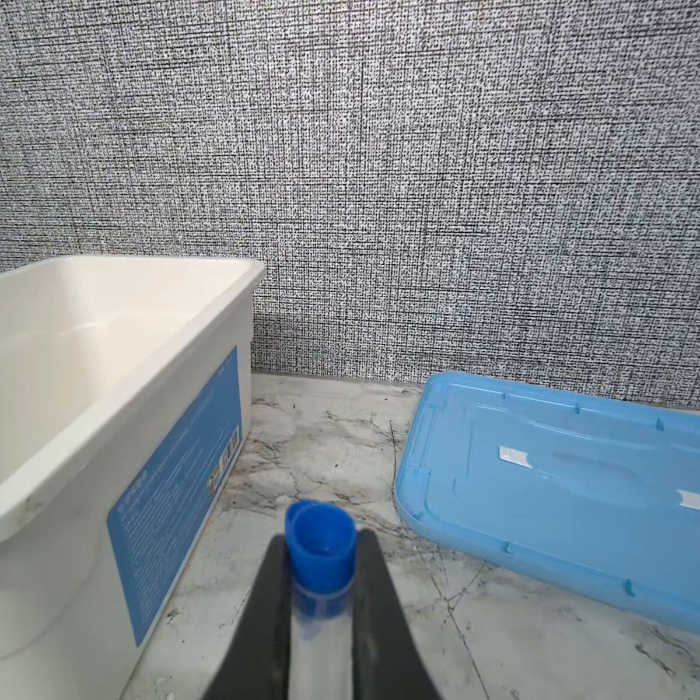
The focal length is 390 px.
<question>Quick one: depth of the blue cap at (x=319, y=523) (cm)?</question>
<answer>That's 9.1 centimeters.</answer>
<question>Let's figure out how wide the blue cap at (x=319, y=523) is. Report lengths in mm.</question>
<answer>Best guess: 15 millimeters.</answer>
